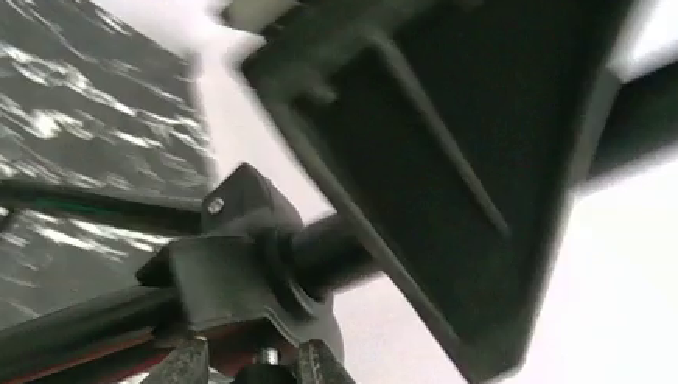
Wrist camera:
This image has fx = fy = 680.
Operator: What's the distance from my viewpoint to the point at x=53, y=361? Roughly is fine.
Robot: It's roughly 14 cm from the lens.
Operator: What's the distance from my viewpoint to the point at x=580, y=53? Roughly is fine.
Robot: It's roughly 12 cm from the lens.
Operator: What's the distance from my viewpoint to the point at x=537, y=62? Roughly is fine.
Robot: It's roughly 12 cm from the lens.
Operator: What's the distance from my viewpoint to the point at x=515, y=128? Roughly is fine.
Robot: It's roughly 13 cm from the lens.
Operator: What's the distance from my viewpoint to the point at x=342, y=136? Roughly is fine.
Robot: It's roughly 13 cm from the lens.
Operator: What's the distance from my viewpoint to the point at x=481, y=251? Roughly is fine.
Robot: It's roughly 14 cm from the lens.
